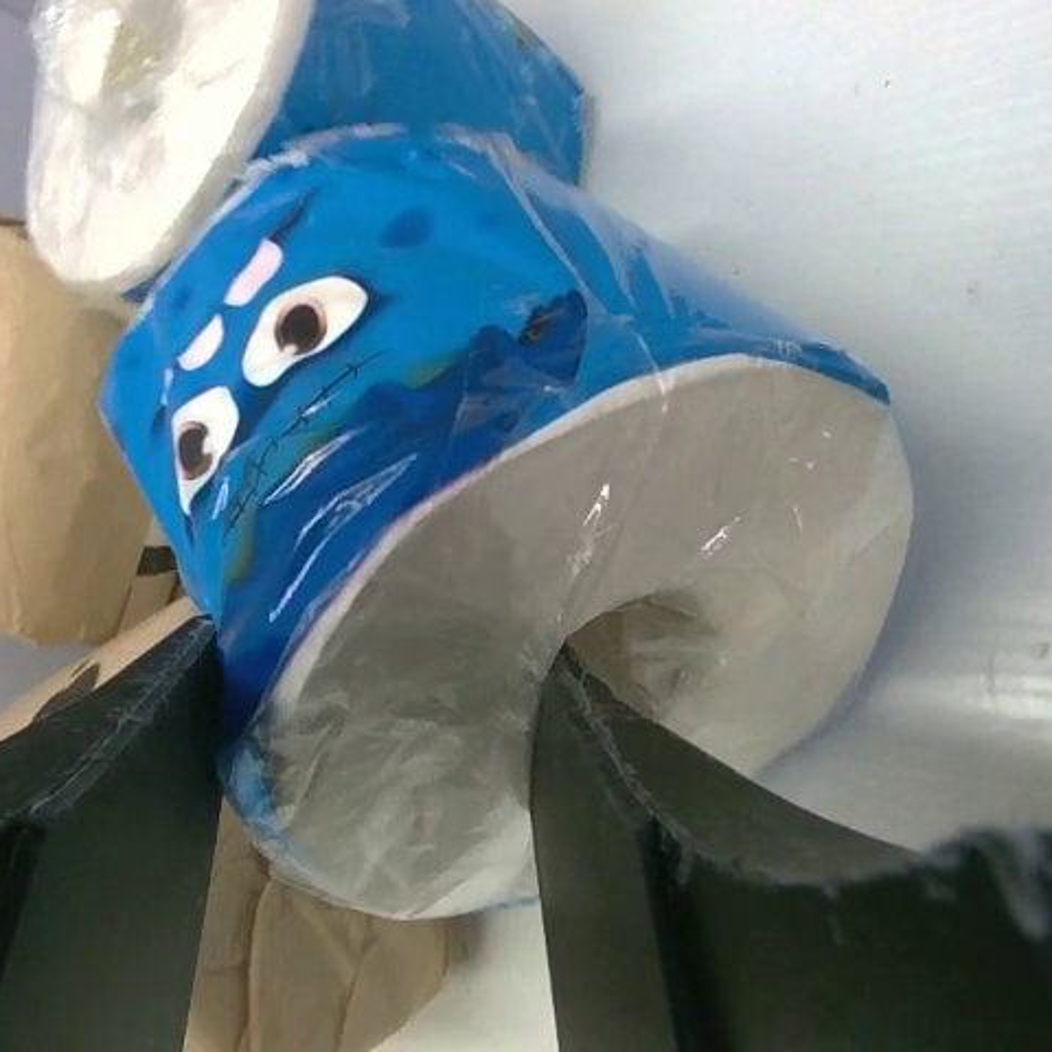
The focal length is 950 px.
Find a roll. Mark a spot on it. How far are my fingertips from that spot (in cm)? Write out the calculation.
Where the fingertips would meet: pixel (378, 646), depth ≈ 14.9 cm
Roll: pixel (489, 443), depth ≈ 10.8 cm
Ahead = object depth - fingertip depth = 10.8 - 14.9 = -4.1 cm
Right of the fingertips ≈ 1.4 cm
Down from the fingertips ≈ -2.8 cm
Total distance = √(ahead² + right² + down²) = √((-4.1)² + 1.4² + (-2.8)²) = 5.2 cm
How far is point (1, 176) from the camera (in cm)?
39.0
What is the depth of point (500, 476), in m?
0.108
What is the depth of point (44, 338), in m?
0.275
